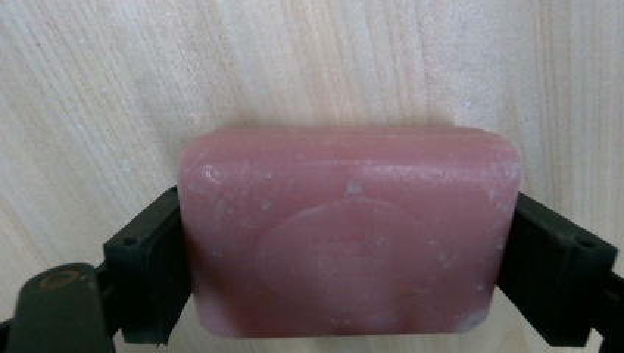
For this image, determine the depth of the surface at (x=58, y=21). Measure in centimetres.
8.0 cm.

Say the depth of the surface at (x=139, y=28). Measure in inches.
3.2 in.

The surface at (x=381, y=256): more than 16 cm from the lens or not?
No.

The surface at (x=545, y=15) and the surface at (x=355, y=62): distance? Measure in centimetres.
5.0 cm.

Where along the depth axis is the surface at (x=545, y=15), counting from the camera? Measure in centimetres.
8.2 cm.

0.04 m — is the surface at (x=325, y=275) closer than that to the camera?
No.

